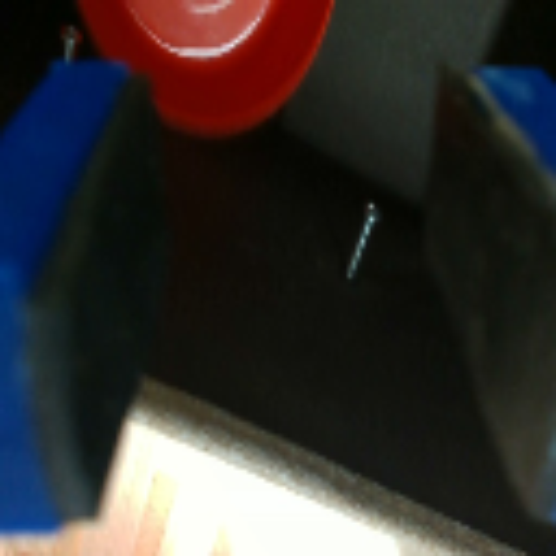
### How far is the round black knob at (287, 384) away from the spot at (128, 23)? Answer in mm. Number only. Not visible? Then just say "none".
none

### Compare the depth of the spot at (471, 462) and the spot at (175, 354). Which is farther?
spot at (471, 462)

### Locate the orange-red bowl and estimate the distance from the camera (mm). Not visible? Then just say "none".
(206, 54), 250 millimeters

